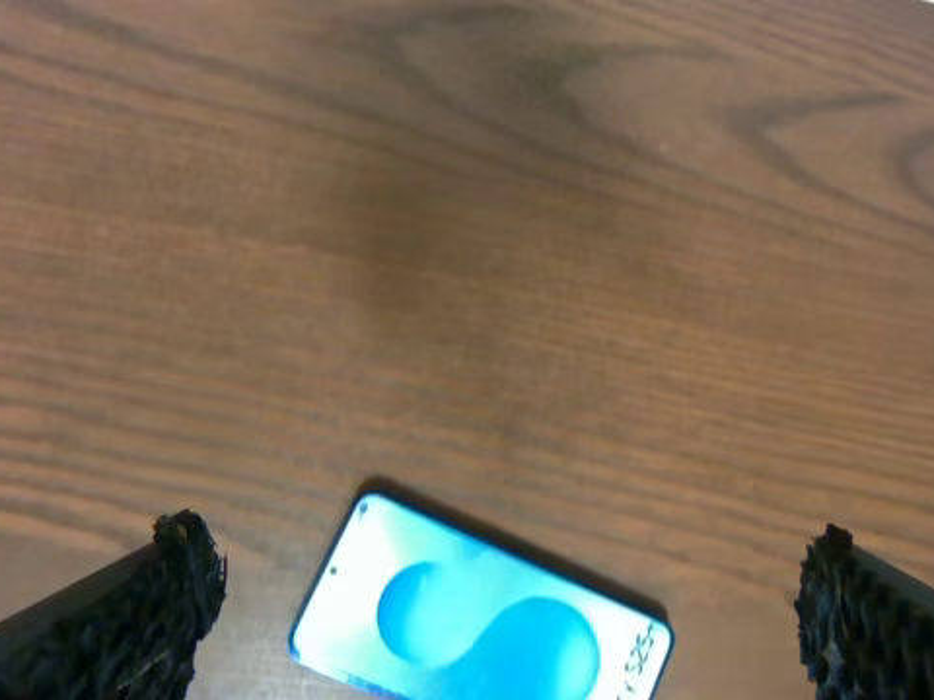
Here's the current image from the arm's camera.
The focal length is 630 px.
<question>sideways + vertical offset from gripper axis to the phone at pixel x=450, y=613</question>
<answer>left by 2.5 centimeters, down by 15.3 centimeters</answer>
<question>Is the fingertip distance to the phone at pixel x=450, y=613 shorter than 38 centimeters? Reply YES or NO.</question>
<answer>YES</answer>
